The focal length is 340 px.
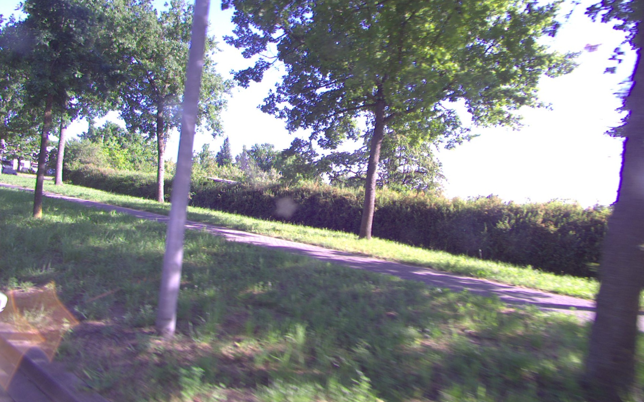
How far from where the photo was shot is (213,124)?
19.6 m

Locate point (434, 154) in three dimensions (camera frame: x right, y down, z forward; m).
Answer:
(8.38, -3.32, 25.26)

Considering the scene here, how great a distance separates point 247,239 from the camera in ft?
32.3

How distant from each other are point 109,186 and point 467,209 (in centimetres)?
3068

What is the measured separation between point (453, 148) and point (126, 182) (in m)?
26.9

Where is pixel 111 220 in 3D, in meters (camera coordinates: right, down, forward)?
(-6.02, 0.56, 9.78)

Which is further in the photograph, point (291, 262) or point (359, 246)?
point (359, 246)

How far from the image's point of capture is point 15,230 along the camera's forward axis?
660 centimetres

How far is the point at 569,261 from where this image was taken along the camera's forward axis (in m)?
11.1

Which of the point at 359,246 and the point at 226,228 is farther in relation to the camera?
the point at 226,228

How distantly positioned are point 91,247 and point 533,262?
1295 centimetres

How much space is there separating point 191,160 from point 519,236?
41.5 ft

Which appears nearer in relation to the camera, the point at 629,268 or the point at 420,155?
the point at 629,268

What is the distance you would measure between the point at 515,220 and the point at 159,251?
1217 centimetres

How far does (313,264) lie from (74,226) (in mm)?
6124

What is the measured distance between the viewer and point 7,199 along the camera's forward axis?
12017 millimetres

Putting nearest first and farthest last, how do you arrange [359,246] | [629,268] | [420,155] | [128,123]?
[629,268], [359,246], [128,123], [420,155]

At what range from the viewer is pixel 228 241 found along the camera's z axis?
8.94 metres

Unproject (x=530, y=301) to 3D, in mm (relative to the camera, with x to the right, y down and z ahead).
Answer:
(3845, 1794, 6175)

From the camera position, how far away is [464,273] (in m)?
8.12

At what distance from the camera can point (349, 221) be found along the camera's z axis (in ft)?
54.1

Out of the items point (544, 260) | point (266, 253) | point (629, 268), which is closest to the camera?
point (629, 268)

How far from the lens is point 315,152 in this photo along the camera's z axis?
14.8m
